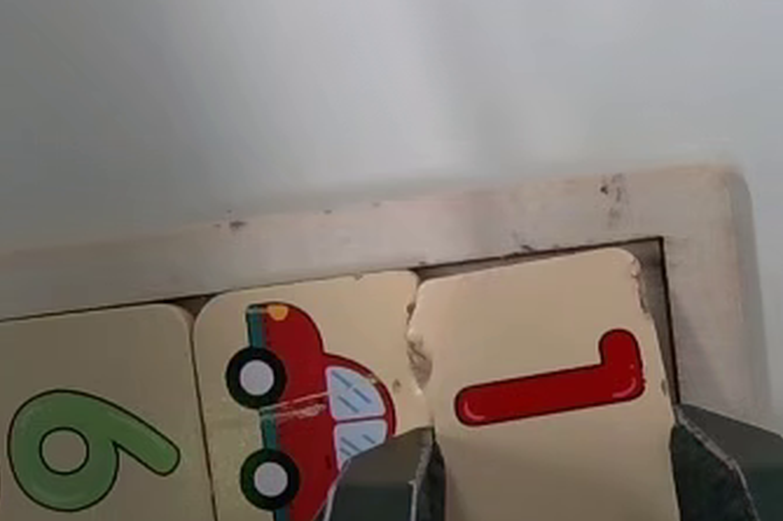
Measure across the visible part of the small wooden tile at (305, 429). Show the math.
Physical size ~ 2.6 cm
Endpoints: (209, 442), (425, 414)
Apparent size = sqrt((425 - 209)**2 + (442 - 414)**2) = 218 px
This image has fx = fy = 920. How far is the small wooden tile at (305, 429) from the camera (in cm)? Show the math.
Depth = focal length * physical size / apparent size = 920 * 2.6 / 218 = 11.0 cm
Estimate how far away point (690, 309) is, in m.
0.108
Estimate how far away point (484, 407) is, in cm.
10.5
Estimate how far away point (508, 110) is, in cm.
10.9
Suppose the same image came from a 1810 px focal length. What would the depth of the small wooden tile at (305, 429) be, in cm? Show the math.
Depth = focal length * physical size / apparent size = 1810 * 2.6 / 218 = 21.6 cm
